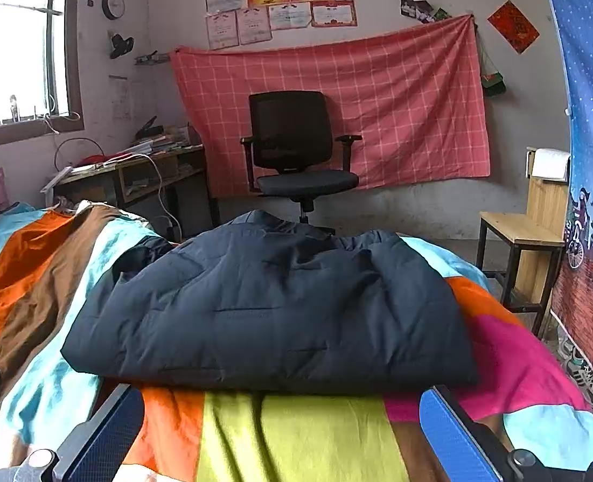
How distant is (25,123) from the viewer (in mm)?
915

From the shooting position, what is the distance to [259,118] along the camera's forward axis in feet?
5.710

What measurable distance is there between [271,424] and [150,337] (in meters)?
0.164

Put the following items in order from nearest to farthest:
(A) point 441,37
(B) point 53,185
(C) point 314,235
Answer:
(C) point 314,235 → (B) point 53,185 → (A) point 441,37

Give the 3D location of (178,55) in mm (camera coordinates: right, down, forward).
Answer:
(-712, -1205, 1763)

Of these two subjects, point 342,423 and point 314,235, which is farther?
point 314,235

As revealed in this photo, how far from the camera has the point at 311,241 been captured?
444 millimetres

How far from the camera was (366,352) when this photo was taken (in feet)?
0.987

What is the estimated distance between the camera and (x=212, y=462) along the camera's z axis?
0.852 feet

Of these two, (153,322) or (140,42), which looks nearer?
(153,322)

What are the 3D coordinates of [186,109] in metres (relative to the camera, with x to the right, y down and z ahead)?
(-0.665, -0.841, 1.867)

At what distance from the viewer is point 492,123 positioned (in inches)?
71.01

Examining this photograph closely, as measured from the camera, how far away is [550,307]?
935 millimetres

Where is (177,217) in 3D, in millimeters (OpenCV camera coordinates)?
(-827, -178, 2214)

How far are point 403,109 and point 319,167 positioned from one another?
645 millimetres

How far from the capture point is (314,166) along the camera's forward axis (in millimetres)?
1924

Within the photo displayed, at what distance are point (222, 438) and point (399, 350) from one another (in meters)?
0.200

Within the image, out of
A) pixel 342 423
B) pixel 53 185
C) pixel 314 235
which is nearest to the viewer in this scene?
pixel 342 423

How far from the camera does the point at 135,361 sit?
325 mm

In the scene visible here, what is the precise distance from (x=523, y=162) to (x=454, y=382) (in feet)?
7.194

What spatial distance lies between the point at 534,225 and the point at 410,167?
1.017m

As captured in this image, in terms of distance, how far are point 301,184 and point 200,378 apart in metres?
1.291

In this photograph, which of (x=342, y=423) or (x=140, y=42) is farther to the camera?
(x=140, y=42)
